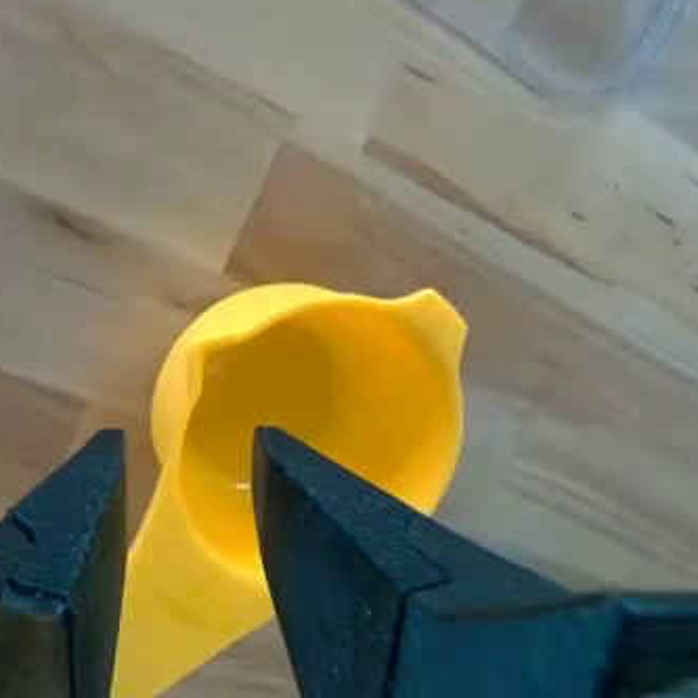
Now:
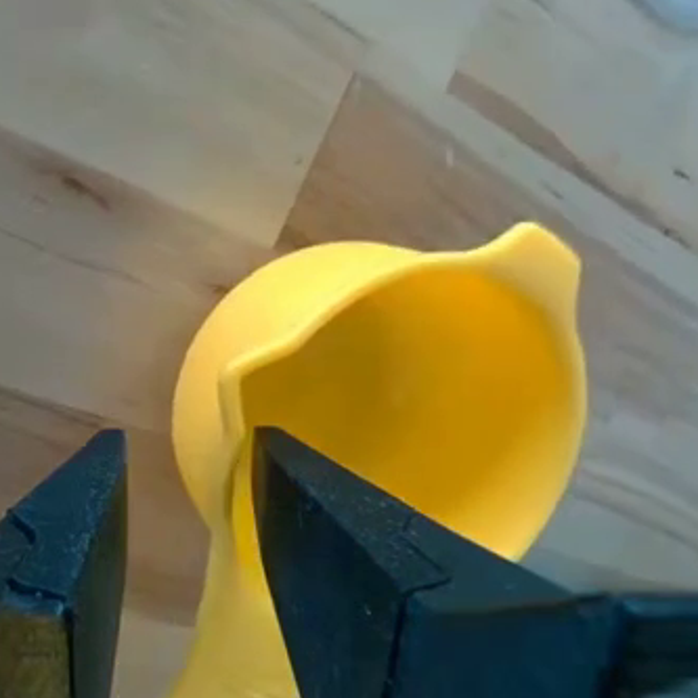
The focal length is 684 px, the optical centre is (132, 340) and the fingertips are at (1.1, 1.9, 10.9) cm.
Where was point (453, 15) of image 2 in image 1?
[363, 95]
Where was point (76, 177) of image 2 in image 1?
[65, 217]
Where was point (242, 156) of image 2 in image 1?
[194, 202]
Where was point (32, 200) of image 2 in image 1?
[34, 236]
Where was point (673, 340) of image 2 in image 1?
[582, 353]
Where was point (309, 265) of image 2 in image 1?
[256, 297]
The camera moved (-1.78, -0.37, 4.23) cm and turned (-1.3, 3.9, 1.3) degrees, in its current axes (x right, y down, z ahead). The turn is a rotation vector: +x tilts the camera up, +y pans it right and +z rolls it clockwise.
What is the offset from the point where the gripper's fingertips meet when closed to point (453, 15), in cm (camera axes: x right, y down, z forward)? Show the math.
Match in image 1: (363, 95)
Lens distortion: small
Without the rotation = (363, 95) rotated by (1.3, -3.9, -1.3) degrees = (308, 78)
Shift in x = 308 - 453 = -145 px
Pixels from centre = 308 - 132 = 176 px
Depth = (focal length * move right - pixels from centre * move ahead) / shift = (684 * (-1.78) - 176 * 4.23) / (-145) = (-1217.52 - 744.48) / (-145) = -1962 / (-145) = 13.5 cm
Right of the camera = (x - centre x) * depth / focal length = (453 - 132) * 13.5 / 684 = 6.3 cm
Down from the camera = (y - centre y) * depth / focal length = (15 - 340) * 13.5 / 684 = -6.4 cm
From the fingertips = (right, down, depth) - fingertips = (6.3, -6.4, 13.5) - (1.1, 1.9, 10.9) = (5.2, -8.3, 2.6) cm
Would closing now pinch that exact spot? no
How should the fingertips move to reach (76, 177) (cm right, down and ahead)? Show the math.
Match in image 1: (65, 217)
Lens distortion: small
Without the rotation = (65, 217) rotated by (1.3, -3.9, -1.3) degrees = (14, 202)
Shift in x = 14 - 76 = -62 px
Pixels from centre = 14 - 132 = -118 px
Depth = (focal length * move right - pixels from centre * move ahead) / shift = (684 * (-1.78) - (-118) * 4.23) / (-62) = (-1217.52 - (-499.14)) / (-62) = -718.38 / (-62) = 11.6 cm
Right of the camera = (x - centre x) * depth / focal length = (76 - 132) * 11.6 / 684 = -0.9 cm
Down from the camera = (y - centre y) * depth / focal length = (177 - 340) * 11.6 / 684 = -2.8 cm
From the fingertips = (right, down, depth) - fingertips = (-0.9, -2.8, 11.6) - (1.1, 1.9, 10.9) = (-2.0, -4.7, 0.7) cm
Would closing now pinch that exact spot? no
